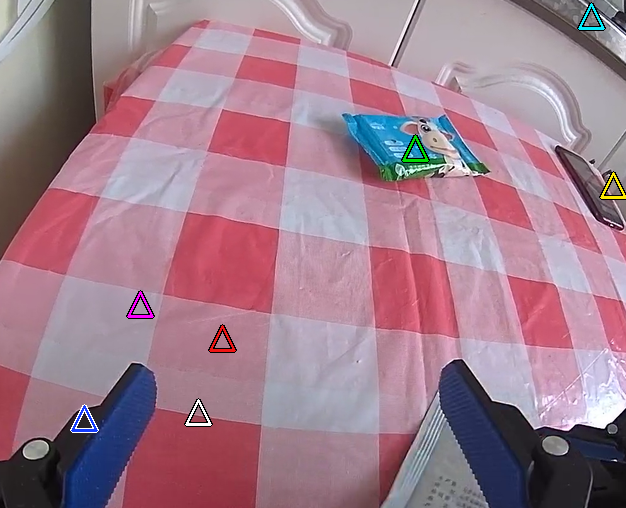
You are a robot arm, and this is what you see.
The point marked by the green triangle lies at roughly 11.6 inches from the camera.
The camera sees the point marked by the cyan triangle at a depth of 12.5 inches.
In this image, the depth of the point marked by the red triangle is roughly 7.0 inches.
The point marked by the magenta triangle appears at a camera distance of 6.9 inches.
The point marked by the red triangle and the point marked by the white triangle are 1.5 inches apart.
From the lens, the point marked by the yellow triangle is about 21.6 inches away.
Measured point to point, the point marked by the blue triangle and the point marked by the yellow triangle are 31.1 inches apart.
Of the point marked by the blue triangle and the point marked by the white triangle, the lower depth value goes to the point marked by the blue triangle.
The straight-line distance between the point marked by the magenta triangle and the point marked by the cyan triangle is 21.9 inches.
